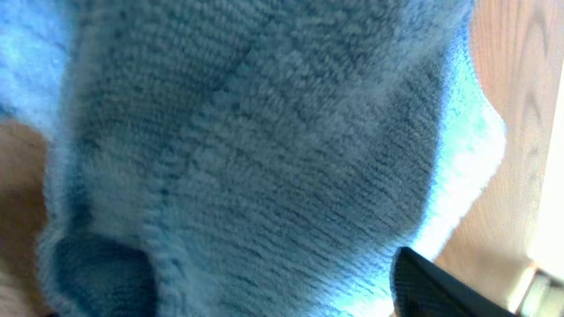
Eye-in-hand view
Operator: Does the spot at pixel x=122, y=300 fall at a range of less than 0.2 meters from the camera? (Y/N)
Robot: Y
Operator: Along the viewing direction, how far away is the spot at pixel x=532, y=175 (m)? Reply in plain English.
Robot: Relative to the camera, the spot at pixel x=532, y=175 sits at a depth of 0.465 meters.
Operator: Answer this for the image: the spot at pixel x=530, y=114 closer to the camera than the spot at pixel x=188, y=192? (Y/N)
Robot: N
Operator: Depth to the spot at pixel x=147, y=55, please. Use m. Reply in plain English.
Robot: The scene depth at the spot at pixel x=147, y=55 is 0.066 meters.
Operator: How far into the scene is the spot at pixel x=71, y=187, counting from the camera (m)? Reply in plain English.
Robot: The spot at pixel x=71, y=187 has a depth from the camera of 0.068 meters.
